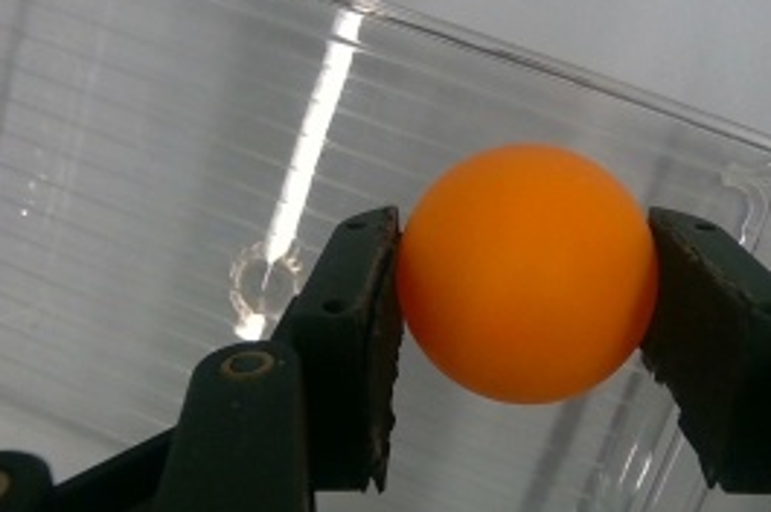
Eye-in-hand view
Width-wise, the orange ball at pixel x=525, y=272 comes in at 3.5 centimetres.
